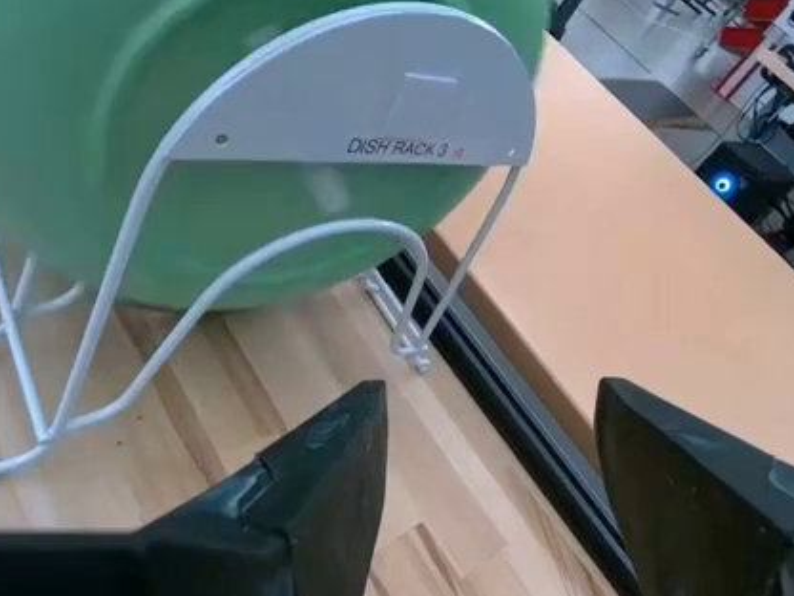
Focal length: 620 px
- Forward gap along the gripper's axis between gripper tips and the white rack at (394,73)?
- Approx. 137 mm.
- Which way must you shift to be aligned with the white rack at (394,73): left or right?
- Going by the photo, left.
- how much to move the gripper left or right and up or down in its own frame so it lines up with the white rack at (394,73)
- Move the gripper 25 mm to the left and 57 mm up.
